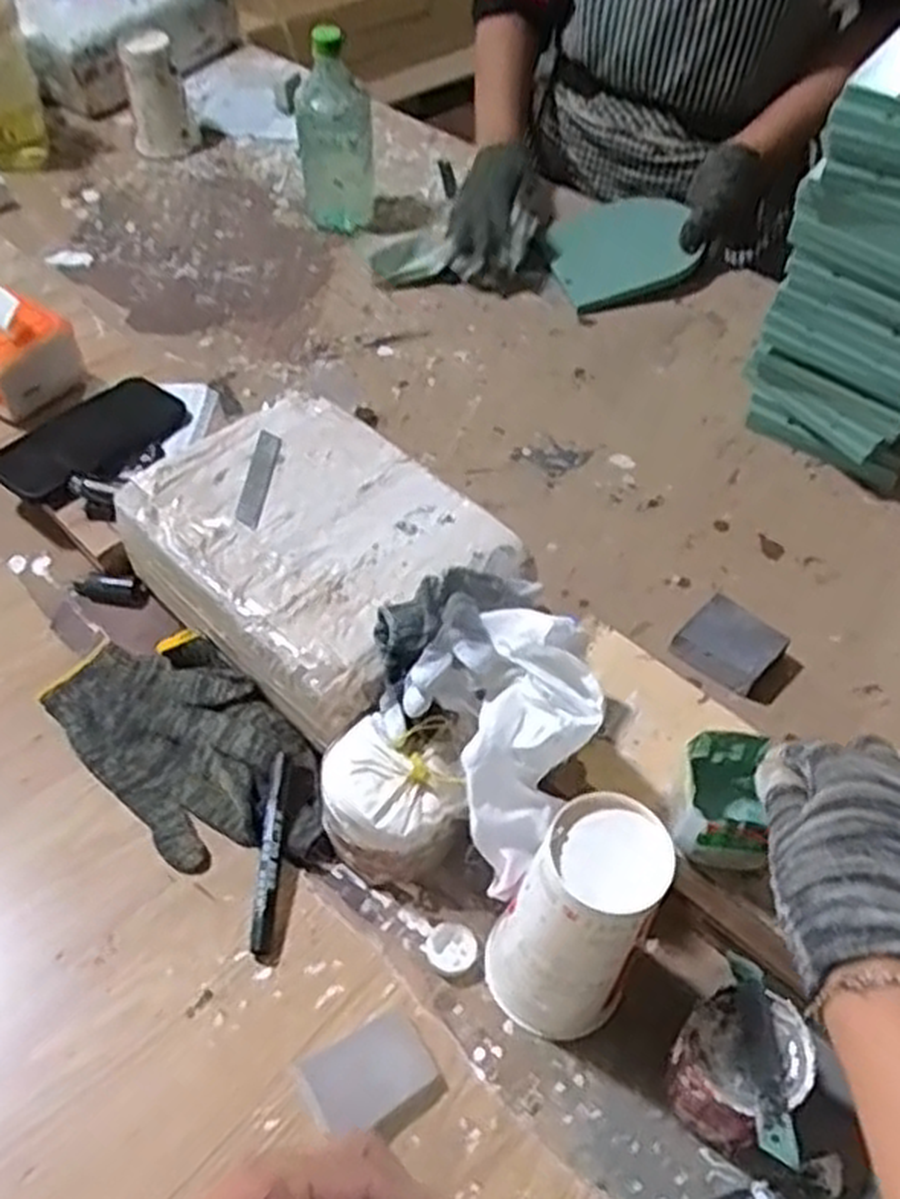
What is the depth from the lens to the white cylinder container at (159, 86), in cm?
110.7
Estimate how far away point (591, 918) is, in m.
0.481
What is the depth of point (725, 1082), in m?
0.480
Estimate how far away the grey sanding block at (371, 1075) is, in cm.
51.5
